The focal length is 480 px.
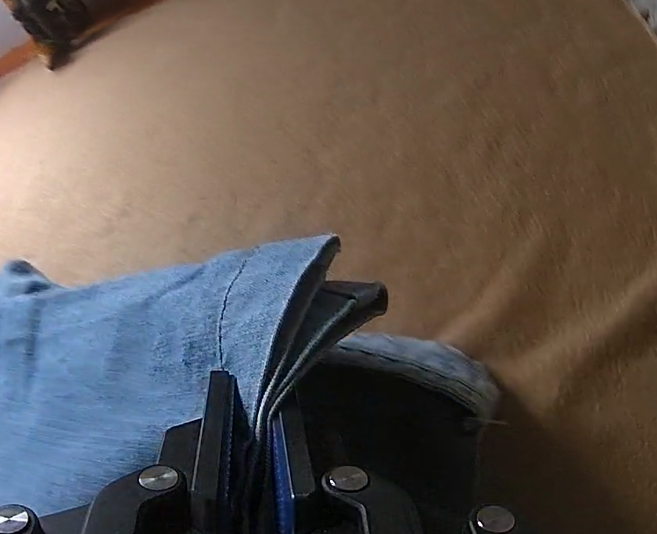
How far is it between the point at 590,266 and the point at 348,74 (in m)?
0.18

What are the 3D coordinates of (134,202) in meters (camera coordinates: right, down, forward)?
(-0.119, -0.040, 0.277)

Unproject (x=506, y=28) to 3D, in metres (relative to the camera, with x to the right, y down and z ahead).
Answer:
(0.121, -0.150, 0.268)

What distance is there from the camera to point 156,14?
0.38m

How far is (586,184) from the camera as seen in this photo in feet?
0.70

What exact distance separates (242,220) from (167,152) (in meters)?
0.08

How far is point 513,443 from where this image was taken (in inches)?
6.83

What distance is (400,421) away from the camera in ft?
0.48

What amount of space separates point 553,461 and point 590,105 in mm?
185

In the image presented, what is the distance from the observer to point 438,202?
0.23 meters

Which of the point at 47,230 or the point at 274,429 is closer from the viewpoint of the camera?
the point at 274,429

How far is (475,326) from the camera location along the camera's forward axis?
0.20 metres

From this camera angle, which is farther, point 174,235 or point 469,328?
point 174,235

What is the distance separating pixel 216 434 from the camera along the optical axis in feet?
0.28

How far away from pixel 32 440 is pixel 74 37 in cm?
41.7

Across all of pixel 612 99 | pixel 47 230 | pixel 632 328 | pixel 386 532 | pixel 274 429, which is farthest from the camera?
pixel 47 230

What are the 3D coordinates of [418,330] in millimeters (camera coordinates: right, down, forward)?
(39, 27, 205)

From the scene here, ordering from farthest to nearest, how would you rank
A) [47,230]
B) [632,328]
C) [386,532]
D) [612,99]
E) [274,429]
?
[47,230], [612,99], [632,328], [274,429], [386,532]

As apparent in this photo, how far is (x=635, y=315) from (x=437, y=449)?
11.3cm

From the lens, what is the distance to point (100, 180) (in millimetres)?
294

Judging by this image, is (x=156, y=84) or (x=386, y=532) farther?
(x=156, y=84)

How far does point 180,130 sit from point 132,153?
1.47 inches

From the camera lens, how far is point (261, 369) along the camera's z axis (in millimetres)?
107
